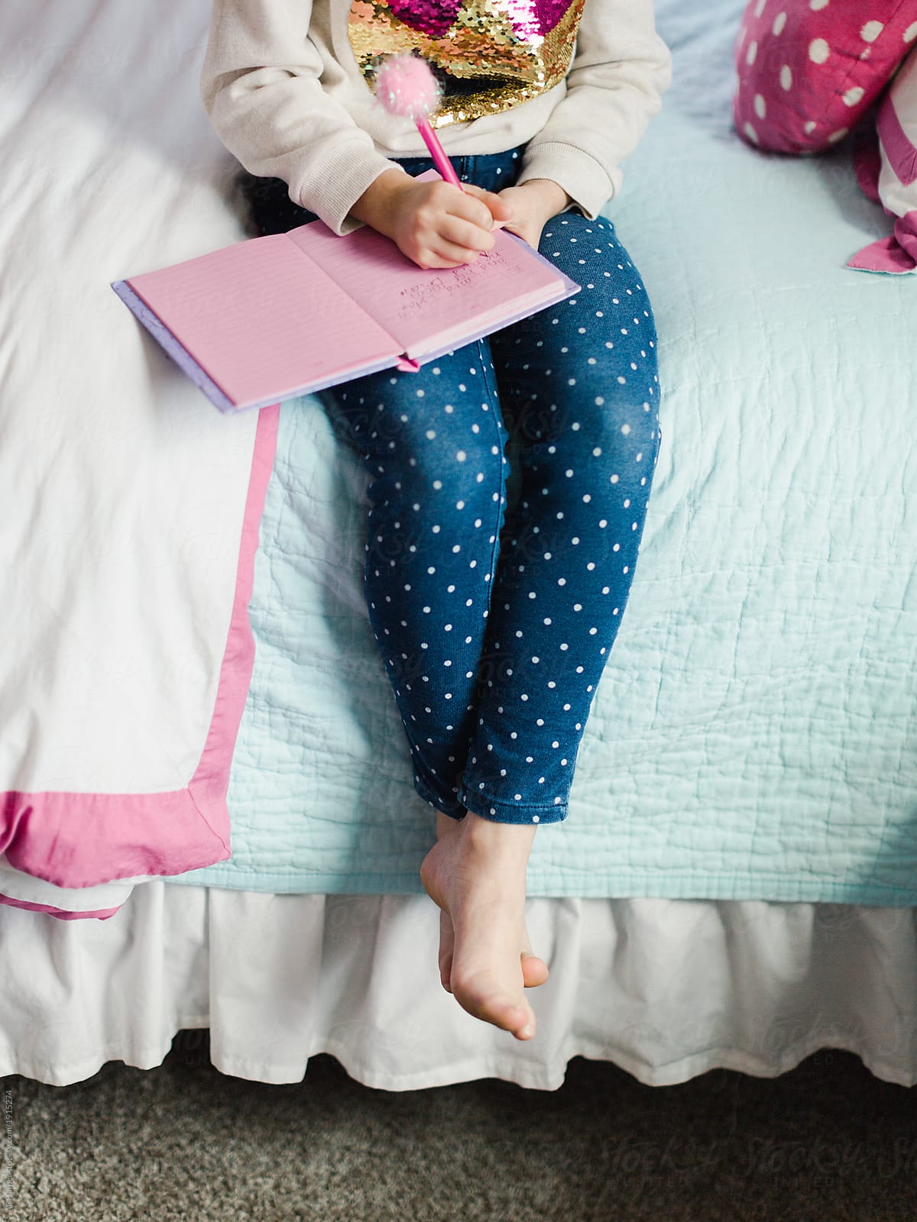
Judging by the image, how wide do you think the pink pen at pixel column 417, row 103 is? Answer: 1.4 inches.
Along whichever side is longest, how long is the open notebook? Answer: 10.7 inches.
